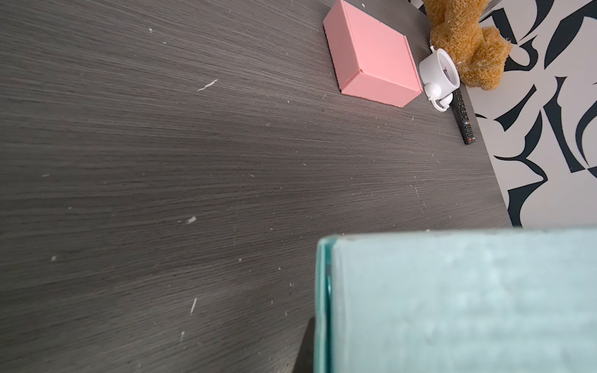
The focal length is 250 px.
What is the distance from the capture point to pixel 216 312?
190 millimetres

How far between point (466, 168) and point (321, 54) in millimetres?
388

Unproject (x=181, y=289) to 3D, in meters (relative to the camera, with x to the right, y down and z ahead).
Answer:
(-0.080, 0.067, 0.184)

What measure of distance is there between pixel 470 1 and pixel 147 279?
612 millimetres

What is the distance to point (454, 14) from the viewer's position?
18.37 inches

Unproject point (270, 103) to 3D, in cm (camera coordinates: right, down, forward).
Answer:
(-2.8, -8.2, 27.3)

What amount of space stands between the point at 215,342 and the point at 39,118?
174 millimetres

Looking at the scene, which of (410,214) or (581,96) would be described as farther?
(581,96)

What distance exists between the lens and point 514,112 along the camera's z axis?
60.7cm

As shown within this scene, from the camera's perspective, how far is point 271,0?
0.322 meters

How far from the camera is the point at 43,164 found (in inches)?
6.65

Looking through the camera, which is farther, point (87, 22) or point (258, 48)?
point (258, 48)

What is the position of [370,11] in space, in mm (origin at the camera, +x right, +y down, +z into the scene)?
(138, -309, 467)

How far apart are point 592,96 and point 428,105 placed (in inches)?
15.34

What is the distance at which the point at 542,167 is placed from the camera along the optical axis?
557mm

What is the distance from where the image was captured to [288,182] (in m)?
0.256

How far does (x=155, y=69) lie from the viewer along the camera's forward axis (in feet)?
0.725

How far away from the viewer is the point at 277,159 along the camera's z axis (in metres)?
0.257

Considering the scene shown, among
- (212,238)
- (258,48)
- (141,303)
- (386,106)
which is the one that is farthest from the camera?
(386,106)

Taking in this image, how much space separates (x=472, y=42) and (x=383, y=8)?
8.31 inches

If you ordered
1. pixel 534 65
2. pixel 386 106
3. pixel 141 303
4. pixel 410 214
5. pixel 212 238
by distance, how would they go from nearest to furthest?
pixel 141 303
pixel 212 238
pixel 410 214
pixel 386 106
pixel 534 65

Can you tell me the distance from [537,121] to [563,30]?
0.662 feet

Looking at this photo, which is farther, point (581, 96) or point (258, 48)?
point (581, 96)
